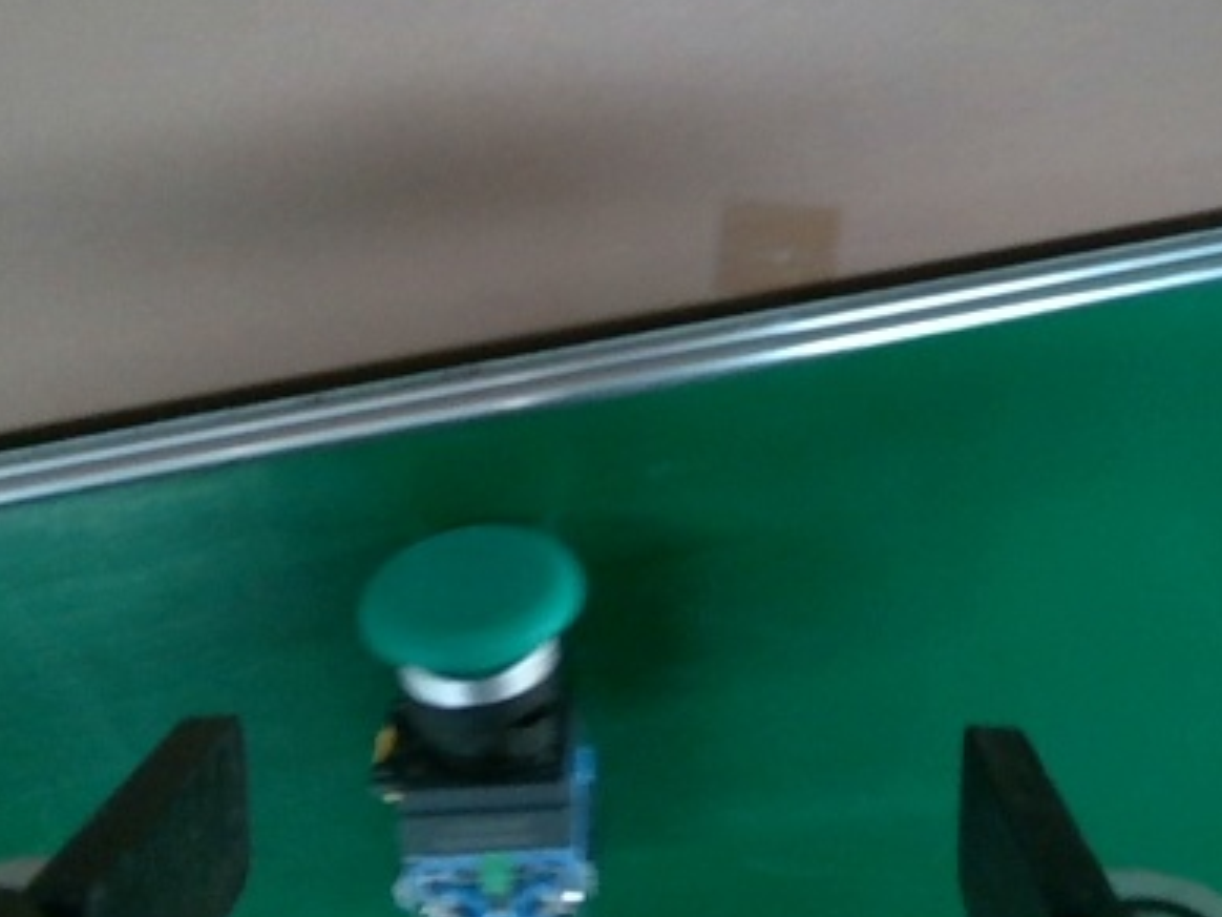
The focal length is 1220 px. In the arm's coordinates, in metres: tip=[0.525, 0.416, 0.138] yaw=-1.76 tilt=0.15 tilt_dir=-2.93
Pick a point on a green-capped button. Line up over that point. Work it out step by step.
Green-capped button: pixel (467, 600)
Where the gripper would land: (612, 529)
Error right in the picture ≈ -0.027 m
Error up in the picture ≈ -0.008 m
Picture right, in the arm's axes = (cos(yaw), sin(yaw)) = (cos(-1.76), sin(-1.76)) = (-0.188, -0.982)
Picture up, in the arm's axes = (-sin(yaw), cos(yaw)) = (0.982, -0.188)
Move = error right × picture right + error up × picture up = -0.027 × (-0.188, -0.982) + (-0.008) × (0.982, -0.188) = (-0.003, 0.028) m
Goal = tip + move = (0.525, 0.416) + (-0.003, 0.028) = (0.522, 0.444) m
Length of the move = √((-0.003)² + 0.028²) = 0.028 m
Lined up before moving (within 0.02 m)? 0.028 ≥ 0.02, so no
